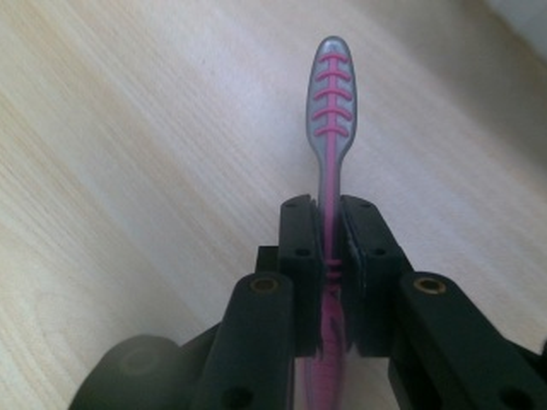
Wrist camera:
camera depth of the spot at [171, 202] - 134 mm
the spot at [390, 222] distance from viewpoint - 127 mm
the spot at [17, 142] to the spot at [52, 35] dist - 43 mm
